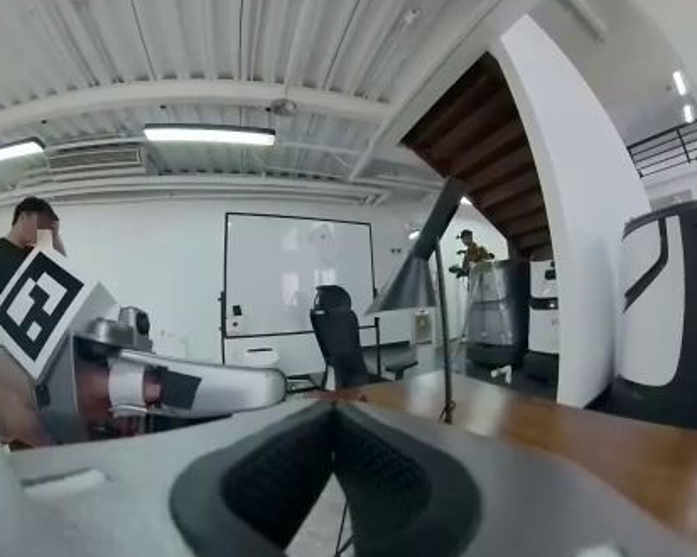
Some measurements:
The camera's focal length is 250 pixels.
How far away does the spot at (235, 218) sit from the point where this was shot? Round it.
Maybe 6 feet.

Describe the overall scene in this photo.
This is a white-walled indoor workspace with a corrugated ceiling, fluorescent lights and a wooden staircase overhead. Dark gripper fingers fill the bottom of the view beside a wooden table, and a person stands at the left near a device carrying a black-and-white marker. An office chair is near the back wall, and large dark and white machines stand on the right.

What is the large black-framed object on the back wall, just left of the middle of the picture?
It is a whiteboard.

